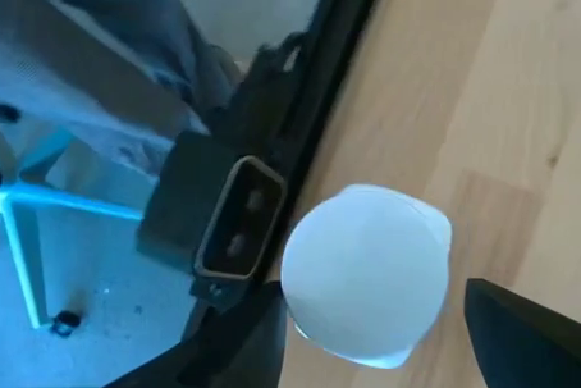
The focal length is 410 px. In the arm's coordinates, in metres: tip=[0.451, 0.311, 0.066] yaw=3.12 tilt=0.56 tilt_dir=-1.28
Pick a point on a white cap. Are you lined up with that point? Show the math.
White cap: pixel (366, 272)
Going straight down, the gripper lands at: (382, 297)
Error right in the picture: about -0.002 m
Error up in the picture: about 0.006 m
Picture right, in the arm's axes = (cos(yaw), sin(yaw)) = (cos(3.12), sin(3.12)) = (-1.000, 0.022)
Picture up, in the arm's axes = (-sin(yaw), cos(yaw)) = (-0.022, -1.000)
Move = error right * picture right + error up * picture up = -0.002 * (-1.000, 0.022) + 0.006 * (-0.022, -1.000) = (0.002, -0.006) m
New position = tip + move = (0.451, 0.311) + (0.002, -0.006) = (0.453, 0.305) m
Length of the move = sqrt(0.002^2 + (-0.006)^2) = 0.006 m
Lined up (within 0.02 m)? 0.006 < 0.02, so yes
